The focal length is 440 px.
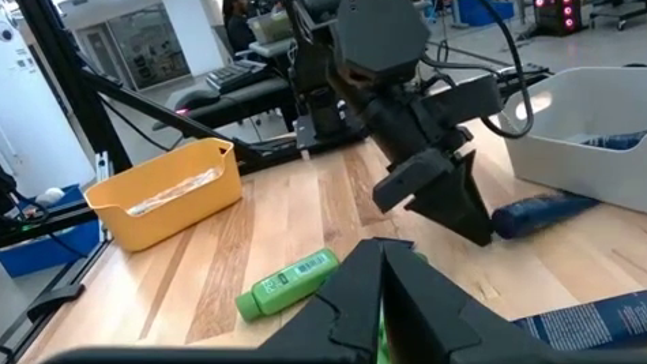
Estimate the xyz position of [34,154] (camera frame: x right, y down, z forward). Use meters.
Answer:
(-2.175, -0.206, 3.374)

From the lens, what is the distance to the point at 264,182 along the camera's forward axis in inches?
27.91

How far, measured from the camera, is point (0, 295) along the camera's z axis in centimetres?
268.4

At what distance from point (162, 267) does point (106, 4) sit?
15.562ft

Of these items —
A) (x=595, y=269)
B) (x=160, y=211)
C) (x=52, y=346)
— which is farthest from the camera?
(x=160, y=211)

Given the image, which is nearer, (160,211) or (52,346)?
(52,346)

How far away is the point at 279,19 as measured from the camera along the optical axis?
1305 millimetres

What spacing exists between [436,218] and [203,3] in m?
4.785

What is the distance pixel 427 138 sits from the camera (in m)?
0.370

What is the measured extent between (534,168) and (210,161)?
18.92 inches

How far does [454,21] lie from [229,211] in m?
4.697

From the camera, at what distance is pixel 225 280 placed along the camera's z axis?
474 millimetres

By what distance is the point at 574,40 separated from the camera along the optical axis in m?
3.733

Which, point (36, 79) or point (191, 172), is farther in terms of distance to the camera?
point (36, 79)

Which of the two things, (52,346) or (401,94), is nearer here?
(401,94)

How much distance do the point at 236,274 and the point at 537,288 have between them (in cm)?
29.6

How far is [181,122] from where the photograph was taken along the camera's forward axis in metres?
0.746

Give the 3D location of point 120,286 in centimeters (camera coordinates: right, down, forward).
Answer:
(-24.0, 12.4, 52.9)

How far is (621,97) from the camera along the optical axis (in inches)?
18.62

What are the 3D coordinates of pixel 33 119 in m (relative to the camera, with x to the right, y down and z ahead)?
(-2.148, -0.465, 3.317)

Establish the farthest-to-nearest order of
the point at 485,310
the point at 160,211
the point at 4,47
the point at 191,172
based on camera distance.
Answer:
the point at 4,47 > the point at 191,172 > the point at 160,211 > the point at 485,310

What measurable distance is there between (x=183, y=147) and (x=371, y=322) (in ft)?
2.265

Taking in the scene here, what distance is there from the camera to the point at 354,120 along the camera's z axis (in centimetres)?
77.0
